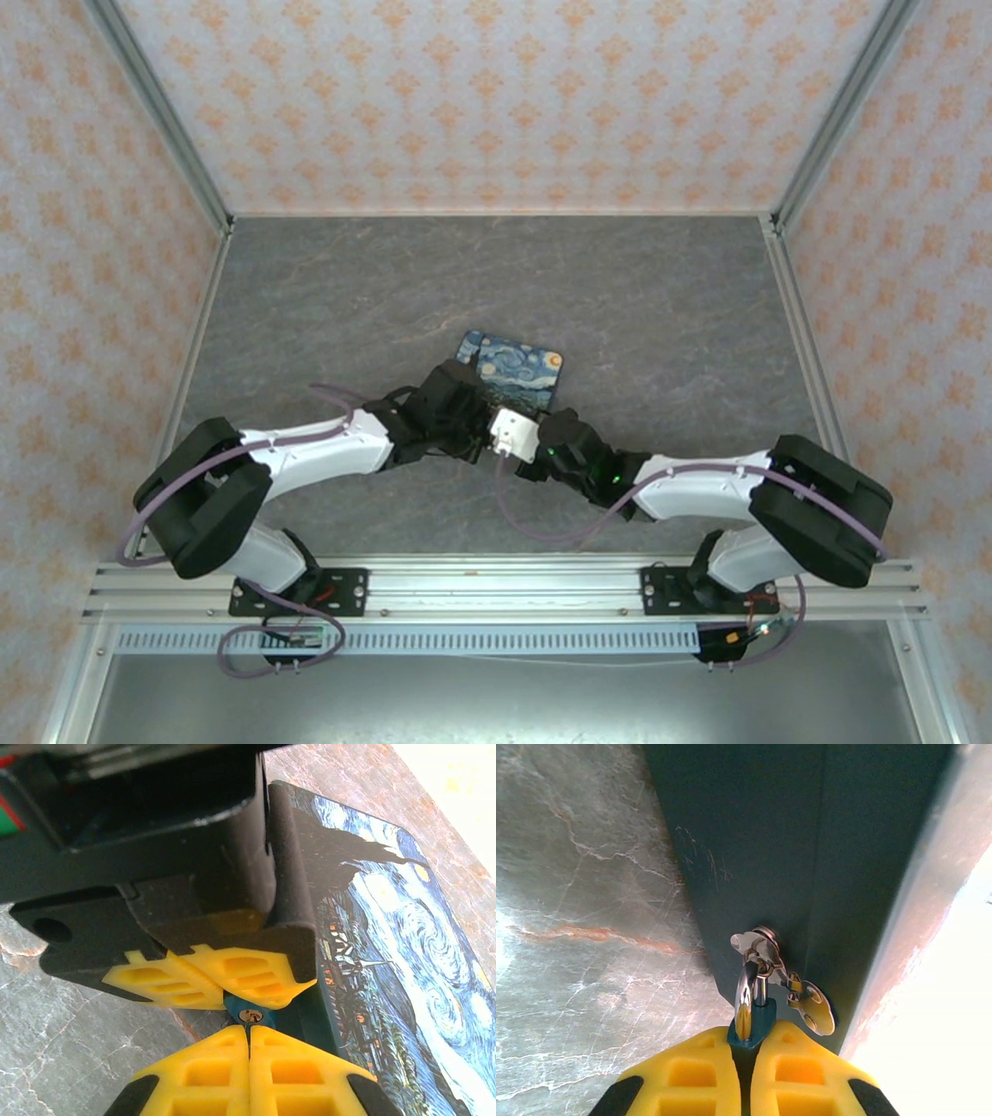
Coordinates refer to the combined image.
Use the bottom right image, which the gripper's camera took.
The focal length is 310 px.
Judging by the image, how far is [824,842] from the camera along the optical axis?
0.06 m

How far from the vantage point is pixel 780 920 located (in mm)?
83

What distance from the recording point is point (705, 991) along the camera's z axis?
0.18 metres

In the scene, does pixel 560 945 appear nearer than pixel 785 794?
No

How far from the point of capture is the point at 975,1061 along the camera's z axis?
1.831 ft

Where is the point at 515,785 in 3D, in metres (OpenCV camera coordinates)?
(-0.054, -0.035, 0.073)

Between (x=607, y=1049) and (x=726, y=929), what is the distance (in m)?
0.10

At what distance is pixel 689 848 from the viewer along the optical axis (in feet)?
0.33

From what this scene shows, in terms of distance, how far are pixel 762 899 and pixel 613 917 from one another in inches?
2.32

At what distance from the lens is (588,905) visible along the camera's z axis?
102 mm

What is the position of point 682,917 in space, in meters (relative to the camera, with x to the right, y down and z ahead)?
(-0.025, -0.006, 0.133)

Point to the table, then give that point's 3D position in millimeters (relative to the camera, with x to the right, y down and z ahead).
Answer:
(574, 898), at (-54, -10, 98)

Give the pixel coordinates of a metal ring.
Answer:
(759, 941)

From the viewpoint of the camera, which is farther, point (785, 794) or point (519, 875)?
point (519, 875)

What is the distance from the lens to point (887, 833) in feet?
0.16

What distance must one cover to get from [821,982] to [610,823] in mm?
77

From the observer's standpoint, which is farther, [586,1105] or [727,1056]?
[586,1105]

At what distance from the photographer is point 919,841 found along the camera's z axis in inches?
1.83

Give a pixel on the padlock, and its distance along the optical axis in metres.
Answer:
(752, 1022), 0.085 metres

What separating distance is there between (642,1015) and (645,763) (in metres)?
0.12
